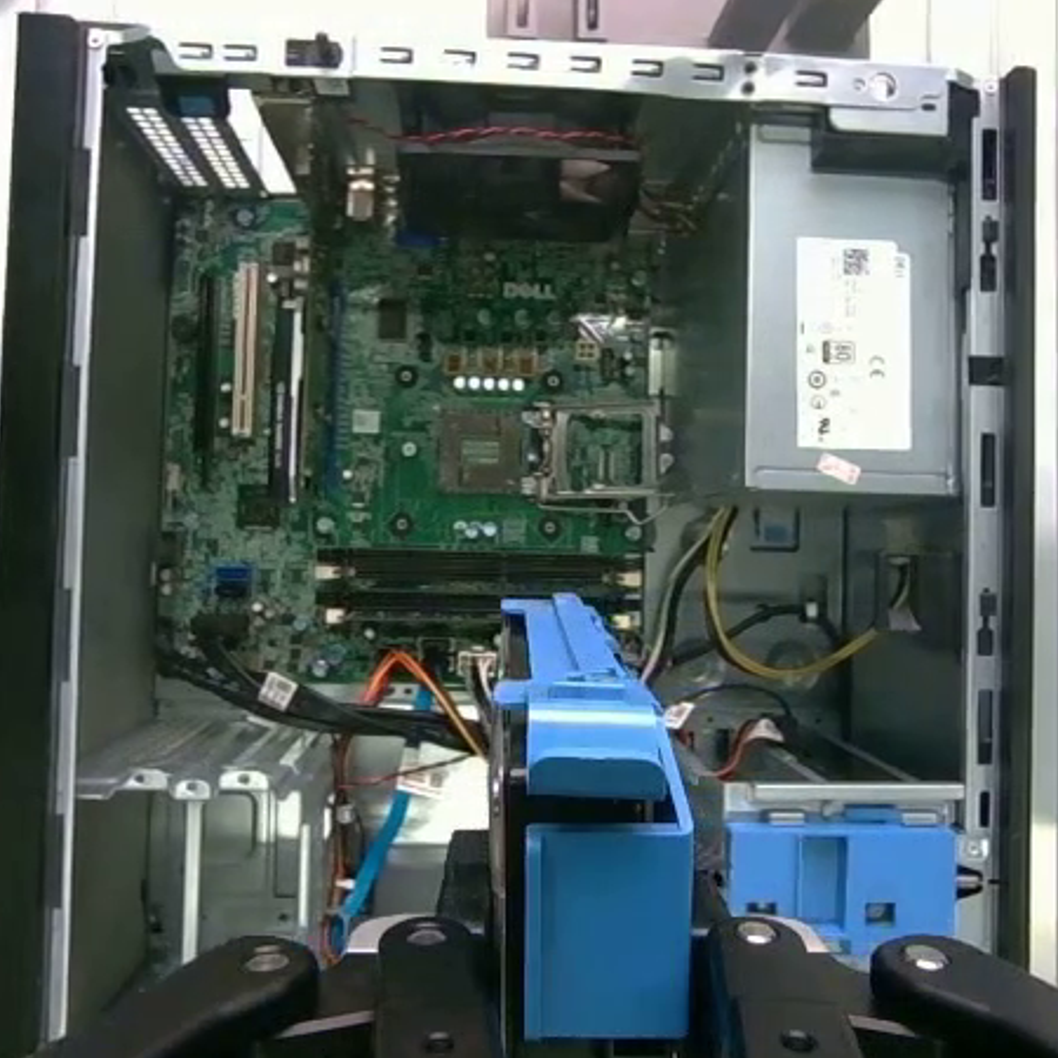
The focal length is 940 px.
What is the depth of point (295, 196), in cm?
47.6
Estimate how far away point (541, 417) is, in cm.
47.5
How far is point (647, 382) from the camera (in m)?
0.482
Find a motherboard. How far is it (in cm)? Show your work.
Pixel: (412, 431)
Endpoints: (165, 432), (662, 459)
Span in the image = sqrt((662 - 165)^2 + (459 - 432)^2) = 498 px
Real span: about 24.9 cm
Depth = focal length * real span / span in the image = 940 * 24.9 / 498 = 47.0 cm
